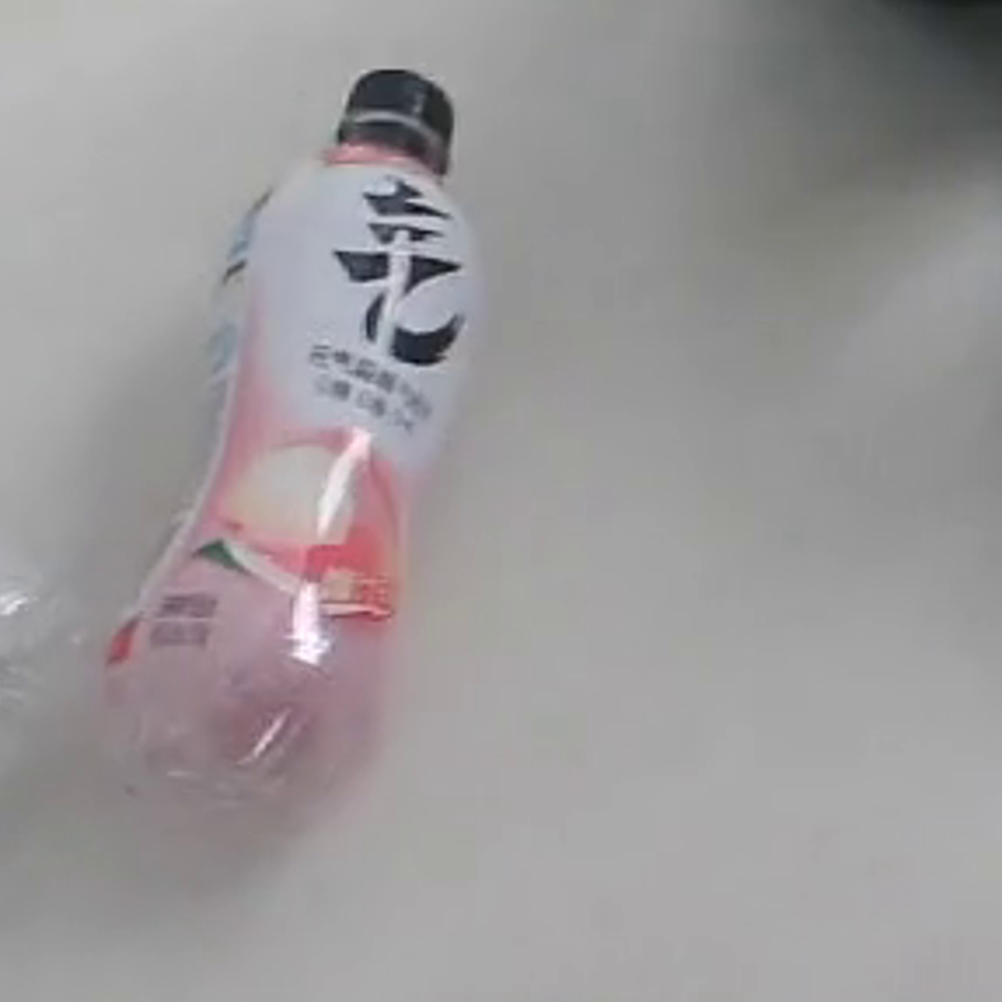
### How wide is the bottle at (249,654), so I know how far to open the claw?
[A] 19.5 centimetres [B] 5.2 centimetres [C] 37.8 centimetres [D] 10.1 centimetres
B

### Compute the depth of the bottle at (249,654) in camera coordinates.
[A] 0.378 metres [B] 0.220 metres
A

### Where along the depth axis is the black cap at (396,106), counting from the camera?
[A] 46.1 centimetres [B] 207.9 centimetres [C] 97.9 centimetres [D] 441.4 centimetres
A

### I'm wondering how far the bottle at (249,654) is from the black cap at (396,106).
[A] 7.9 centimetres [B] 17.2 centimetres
B

